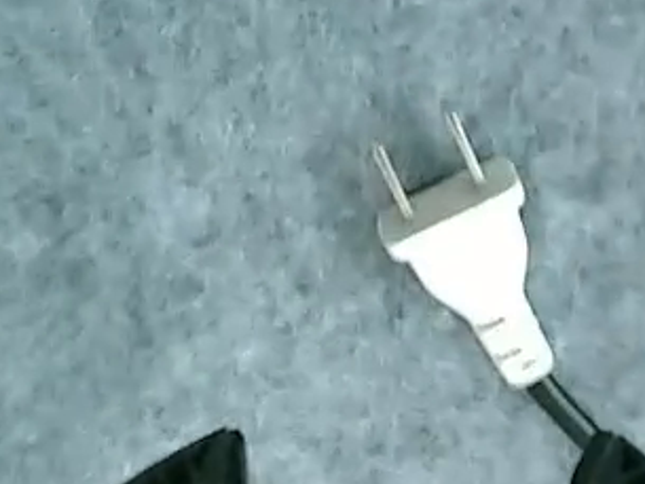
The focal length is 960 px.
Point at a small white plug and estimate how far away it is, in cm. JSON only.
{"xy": [457, 229], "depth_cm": 17.6}
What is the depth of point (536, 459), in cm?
20.5
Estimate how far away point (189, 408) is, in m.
0.196
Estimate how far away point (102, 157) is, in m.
0.172
